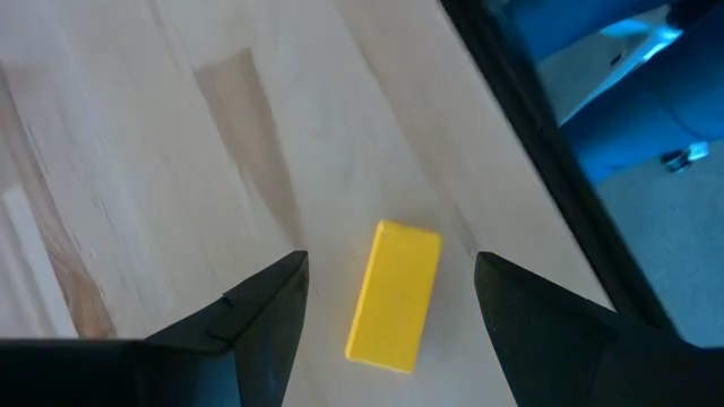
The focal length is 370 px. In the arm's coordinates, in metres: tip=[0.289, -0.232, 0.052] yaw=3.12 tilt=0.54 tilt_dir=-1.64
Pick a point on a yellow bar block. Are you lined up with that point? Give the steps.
Yellow bar block: at (395, 296)
Going straight down, the gripper lands at: (385, 273)
Offset right in the picture ≈ 0.003 m
Offset up in the picture ≈ -0.010 m
Picture right, in the arm's axes = (cos(yaw), sin(yaw)) = (cos(3.12), sin(3.12)) = (-1.000, 0.022)
Picture up, in the arm's axes = (-sin(yaw), cos(yaw)) = (-0.022, -1.000)
Move = offset right × picture right + offset up × picture up = 0.003 × (-1.000, 0.022) + (-0.010) × (-0.022, -1.000) = (-0.003, 0.010) m
Target = tip + move = (0.289, -0.232) + (-0.003, 0.010) = (0.286, -0.222) m
Length of the move = √((-0.003)² + 0.010²) = 0.010 m
Lined up (within 0.02 m)? 0.010 < 0.02, so yes
